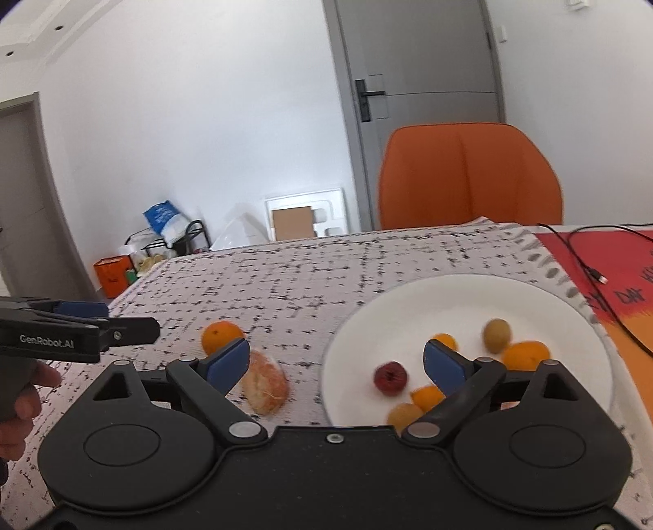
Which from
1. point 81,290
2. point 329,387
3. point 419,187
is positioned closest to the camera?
point 329,387

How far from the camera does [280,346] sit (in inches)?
10.89

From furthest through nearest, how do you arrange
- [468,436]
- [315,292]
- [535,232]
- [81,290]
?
[81,290] → [535,232] → [315,292] → [468,436]

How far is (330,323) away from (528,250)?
0.895 feet

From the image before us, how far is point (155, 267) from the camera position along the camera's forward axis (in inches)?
21.02

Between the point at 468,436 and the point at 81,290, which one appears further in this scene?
the point at 81,290

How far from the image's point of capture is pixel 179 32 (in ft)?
4.164

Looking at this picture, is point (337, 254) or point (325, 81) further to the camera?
point (325, 81)

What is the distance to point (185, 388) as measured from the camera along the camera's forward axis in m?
0.069

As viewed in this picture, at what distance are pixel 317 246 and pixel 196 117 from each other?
1610 millimetres

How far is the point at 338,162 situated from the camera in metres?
1.598

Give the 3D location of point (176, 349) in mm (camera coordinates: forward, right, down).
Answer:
(289, -172, 86)

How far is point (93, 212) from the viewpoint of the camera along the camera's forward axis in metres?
1.923

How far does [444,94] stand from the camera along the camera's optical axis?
1.330 m

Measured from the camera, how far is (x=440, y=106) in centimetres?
136.3

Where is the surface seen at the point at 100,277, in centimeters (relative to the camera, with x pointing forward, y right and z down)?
(204.5, -201.9, 7.2)

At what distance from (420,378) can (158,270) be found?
0.515 m

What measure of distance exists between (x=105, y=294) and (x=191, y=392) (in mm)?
2897

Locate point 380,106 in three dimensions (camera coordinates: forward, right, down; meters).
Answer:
(1.416, 0.232, -0.850)

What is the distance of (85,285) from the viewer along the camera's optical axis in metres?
2.045

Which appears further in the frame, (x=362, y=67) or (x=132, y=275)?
(x=132, y=275)

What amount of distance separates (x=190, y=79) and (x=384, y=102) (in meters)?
1.168

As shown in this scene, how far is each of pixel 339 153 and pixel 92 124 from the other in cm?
192.9
